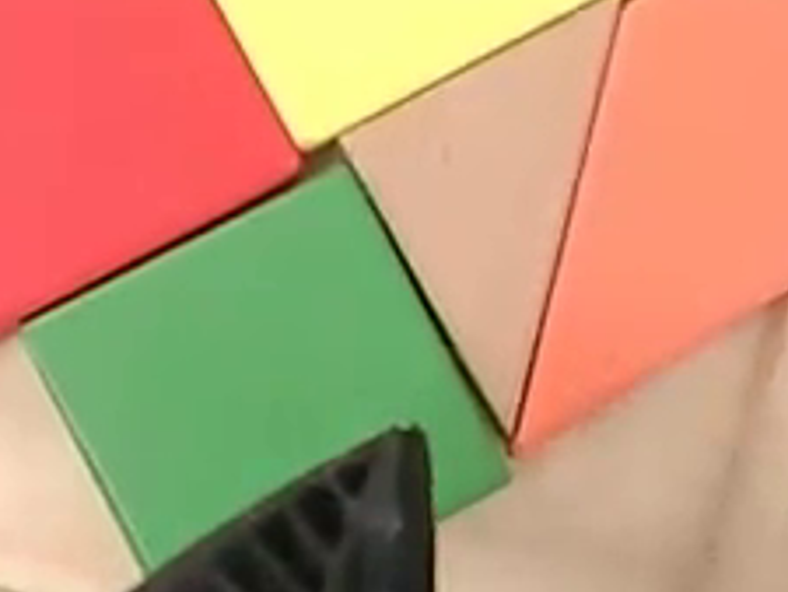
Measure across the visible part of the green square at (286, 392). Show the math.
Physical size ≈ 3.6 cm
Edge pixels: (105, 488), (428, 318)
Size in pixels = √((428 - 105)² + (488 - 318)²) = 365 px
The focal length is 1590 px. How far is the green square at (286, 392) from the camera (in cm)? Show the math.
Depth = focal length · physical size / size in pixels = 1590 · 3.6 / 365 = 15.7 cm
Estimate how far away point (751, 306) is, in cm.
16.9
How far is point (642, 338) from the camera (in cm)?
16.6
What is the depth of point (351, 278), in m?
0.162
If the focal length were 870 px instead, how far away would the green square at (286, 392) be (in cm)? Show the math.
Depth = focal length · physical size / size in pixels = 870 · 3.6 / 365 = 8.6 cm
